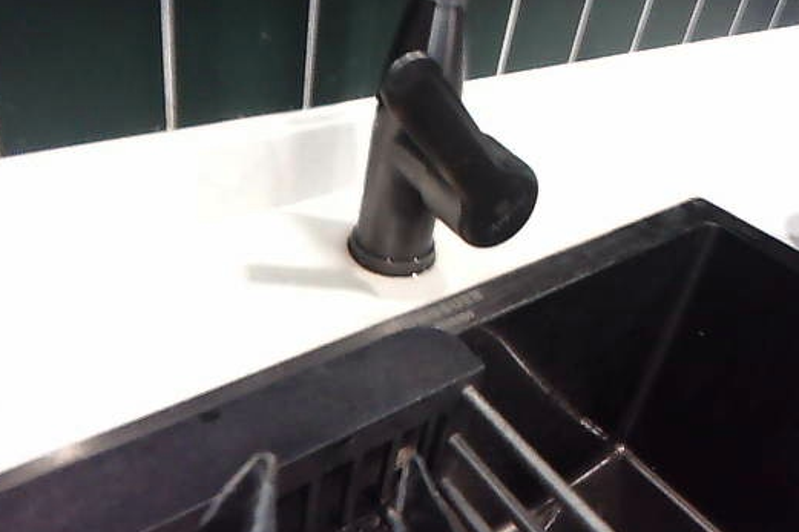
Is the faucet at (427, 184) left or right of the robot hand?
right
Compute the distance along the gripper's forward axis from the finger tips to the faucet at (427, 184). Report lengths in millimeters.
209 mm
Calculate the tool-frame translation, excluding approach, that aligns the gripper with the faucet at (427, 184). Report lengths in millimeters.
16 mm right, 62 mm down
